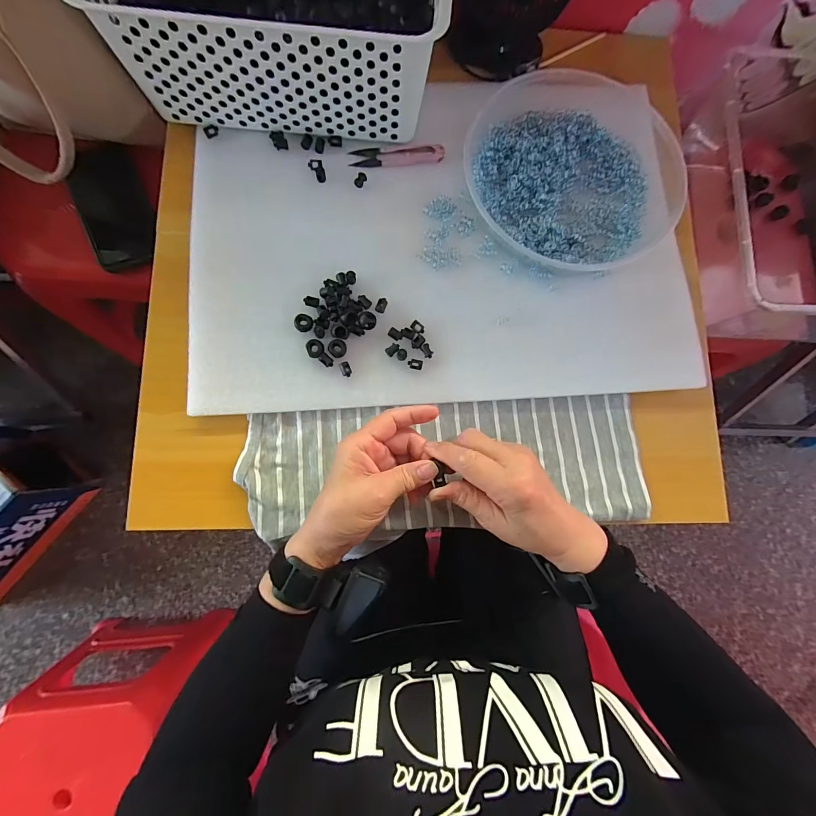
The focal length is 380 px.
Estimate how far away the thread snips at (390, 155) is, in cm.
41.1
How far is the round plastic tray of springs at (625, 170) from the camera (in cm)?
40.2
